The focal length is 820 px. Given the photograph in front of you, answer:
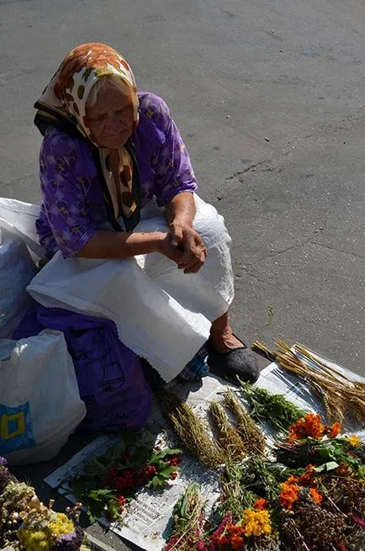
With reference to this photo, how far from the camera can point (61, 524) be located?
1.94 metres

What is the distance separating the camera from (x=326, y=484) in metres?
2.36

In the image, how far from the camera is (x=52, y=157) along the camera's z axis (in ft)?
8.50

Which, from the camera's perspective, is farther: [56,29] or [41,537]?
[56,29]

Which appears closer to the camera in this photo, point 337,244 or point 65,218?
point 65,218

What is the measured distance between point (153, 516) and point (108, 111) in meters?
1.23

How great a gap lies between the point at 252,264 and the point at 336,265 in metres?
0.38

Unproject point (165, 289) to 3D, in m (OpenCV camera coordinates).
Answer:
(-0.06, 0.05, 2.83)

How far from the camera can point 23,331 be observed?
108 inches

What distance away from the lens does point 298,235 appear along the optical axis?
389 cm

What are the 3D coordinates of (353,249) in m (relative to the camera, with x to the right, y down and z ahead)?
(0.80, -0.12, 3.81)

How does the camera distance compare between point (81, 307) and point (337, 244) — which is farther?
point (337, 244)

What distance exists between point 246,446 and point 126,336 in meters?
0.53

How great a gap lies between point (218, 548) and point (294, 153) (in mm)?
2809

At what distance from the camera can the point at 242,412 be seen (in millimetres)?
2762

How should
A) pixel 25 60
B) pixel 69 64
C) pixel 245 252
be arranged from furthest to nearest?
pixel 25 60 → pixel 245 252 → pixel 69 64

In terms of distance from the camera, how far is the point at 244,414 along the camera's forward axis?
276cm

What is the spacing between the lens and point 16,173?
14.2ft

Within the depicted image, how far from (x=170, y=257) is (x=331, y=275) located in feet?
3.96

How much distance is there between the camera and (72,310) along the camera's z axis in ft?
8.83

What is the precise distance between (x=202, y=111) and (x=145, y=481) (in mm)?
2989

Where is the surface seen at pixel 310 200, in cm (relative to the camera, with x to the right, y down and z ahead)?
(65, -38, 417)

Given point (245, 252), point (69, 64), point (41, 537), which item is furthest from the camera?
point (245, 252)
